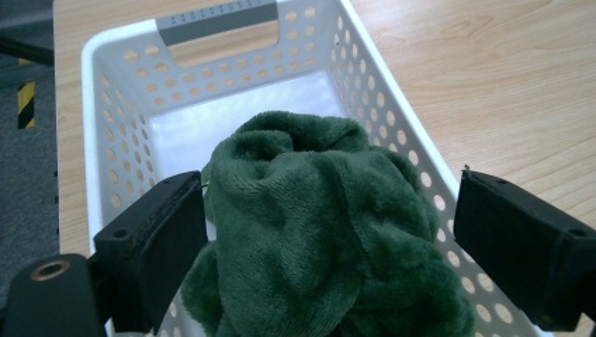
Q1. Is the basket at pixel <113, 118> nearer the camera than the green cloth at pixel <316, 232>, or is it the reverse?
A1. green cloth

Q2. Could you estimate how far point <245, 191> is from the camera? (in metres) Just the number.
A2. 0.128

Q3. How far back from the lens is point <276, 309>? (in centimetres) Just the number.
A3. 11.3

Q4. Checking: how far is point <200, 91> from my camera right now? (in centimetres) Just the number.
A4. 24.7

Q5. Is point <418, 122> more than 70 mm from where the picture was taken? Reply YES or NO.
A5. YES

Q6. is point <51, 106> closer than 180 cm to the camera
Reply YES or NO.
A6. YES

